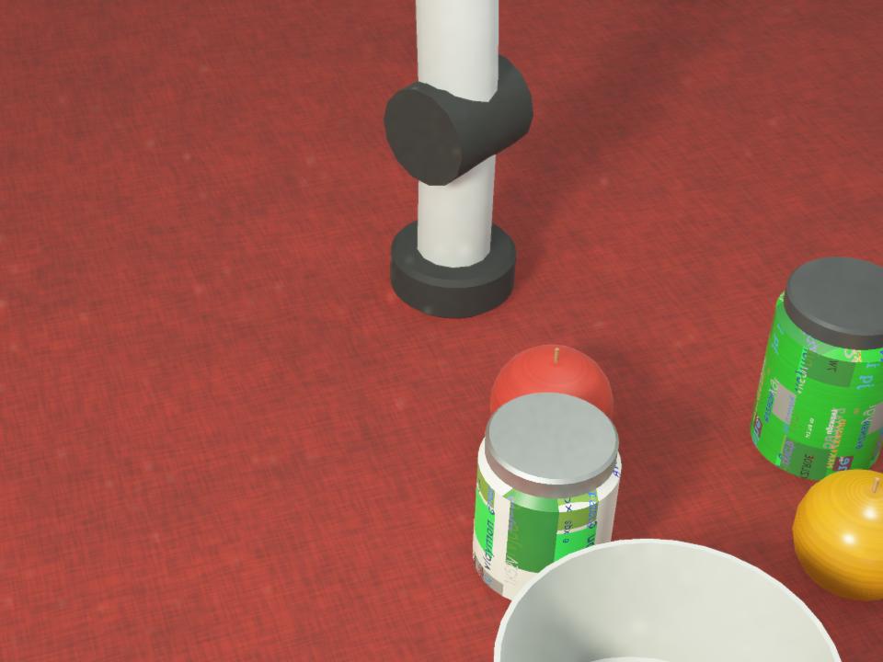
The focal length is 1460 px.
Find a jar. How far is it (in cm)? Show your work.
Location: (543, 486)
Endpoints: (475, 492), (615, 501)
Apparent span = sqrt((615 - 475)^2 + (501 - 492)^2) = 140 px
Real span: about 7.8 cm
Distance = focal length * real span / apparent span = 1460 * 7.8 / 140 = 81.3 cm
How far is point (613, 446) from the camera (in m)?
0.812
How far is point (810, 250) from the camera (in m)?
1.142
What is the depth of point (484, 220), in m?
1.038
